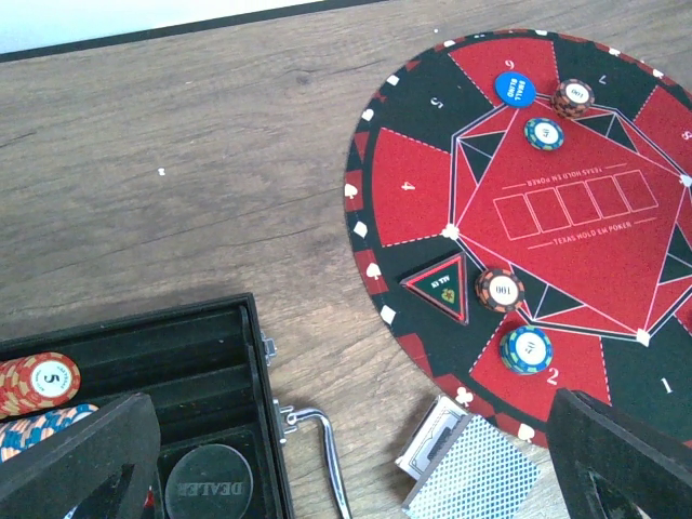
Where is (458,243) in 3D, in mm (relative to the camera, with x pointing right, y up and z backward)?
(104, 19, -408)

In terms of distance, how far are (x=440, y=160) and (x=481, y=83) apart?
122mm

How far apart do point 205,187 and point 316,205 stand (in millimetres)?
105

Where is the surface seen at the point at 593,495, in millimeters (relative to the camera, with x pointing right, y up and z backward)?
(47, -45, -81)

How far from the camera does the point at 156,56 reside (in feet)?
1.460

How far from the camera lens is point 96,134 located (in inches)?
15.96

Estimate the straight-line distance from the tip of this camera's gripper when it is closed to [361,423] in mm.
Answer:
266

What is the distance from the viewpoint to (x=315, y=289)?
0.378m

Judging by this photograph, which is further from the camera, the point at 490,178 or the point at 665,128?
the point at 665,128

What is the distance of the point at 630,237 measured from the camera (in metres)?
0.434

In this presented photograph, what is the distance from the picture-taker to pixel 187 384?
12.85 inches

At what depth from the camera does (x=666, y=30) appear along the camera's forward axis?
21.86 inches

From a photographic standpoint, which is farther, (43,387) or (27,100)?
(27,100)

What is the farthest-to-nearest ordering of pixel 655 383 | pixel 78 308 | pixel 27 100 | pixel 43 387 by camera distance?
pixel 27 100 > pixel 655 383 > pixel 78 308 > pixel 43 387

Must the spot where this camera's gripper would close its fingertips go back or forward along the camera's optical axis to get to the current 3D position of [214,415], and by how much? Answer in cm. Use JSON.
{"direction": "forward", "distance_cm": 23.0}

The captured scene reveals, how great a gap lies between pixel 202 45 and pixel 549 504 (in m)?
0.552

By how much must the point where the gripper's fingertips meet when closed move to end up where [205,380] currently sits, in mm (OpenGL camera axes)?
(-113, -56, -234)

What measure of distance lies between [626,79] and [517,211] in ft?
0.838

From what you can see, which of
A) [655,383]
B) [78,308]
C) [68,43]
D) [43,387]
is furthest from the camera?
[68,43]

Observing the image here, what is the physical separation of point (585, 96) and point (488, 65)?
0.113m

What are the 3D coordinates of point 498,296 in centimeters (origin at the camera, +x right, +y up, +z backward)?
(13.3, -3.0, -37.9)

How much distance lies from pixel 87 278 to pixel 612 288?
0.484 meters

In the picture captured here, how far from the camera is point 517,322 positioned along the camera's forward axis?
1.270 ft

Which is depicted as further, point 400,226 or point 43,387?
point 400,226

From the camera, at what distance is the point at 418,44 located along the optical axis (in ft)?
1.619

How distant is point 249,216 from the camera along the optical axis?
0.394 m

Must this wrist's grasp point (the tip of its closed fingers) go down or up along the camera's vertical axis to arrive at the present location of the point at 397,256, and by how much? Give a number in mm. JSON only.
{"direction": "up", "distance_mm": 41}
